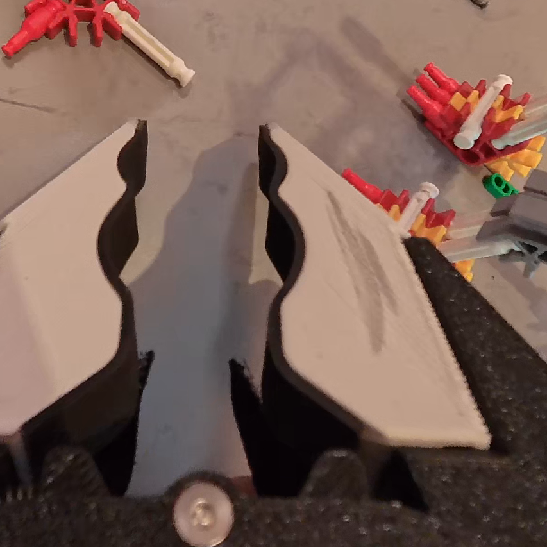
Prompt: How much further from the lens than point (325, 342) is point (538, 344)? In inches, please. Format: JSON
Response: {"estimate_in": 4.6}

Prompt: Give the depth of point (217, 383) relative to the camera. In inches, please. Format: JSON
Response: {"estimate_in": 5.9}

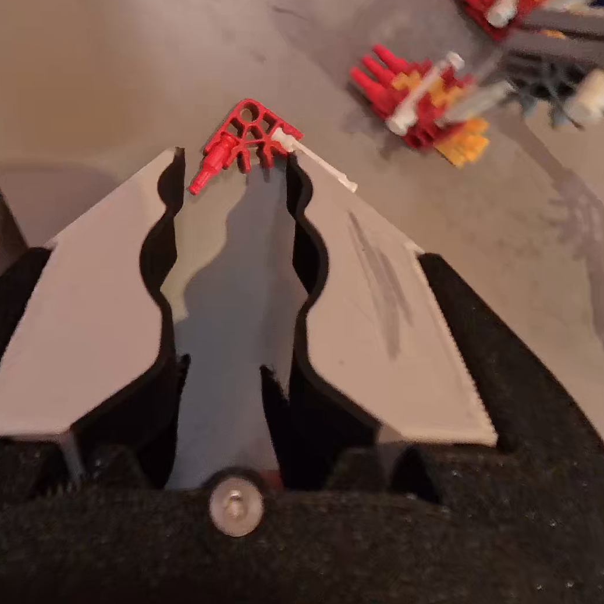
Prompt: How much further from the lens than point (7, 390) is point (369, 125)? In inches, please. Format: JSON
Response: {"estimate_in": 3.7}

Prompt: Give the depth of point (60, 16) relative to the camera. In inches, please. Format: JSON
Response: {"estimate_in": 5.0}

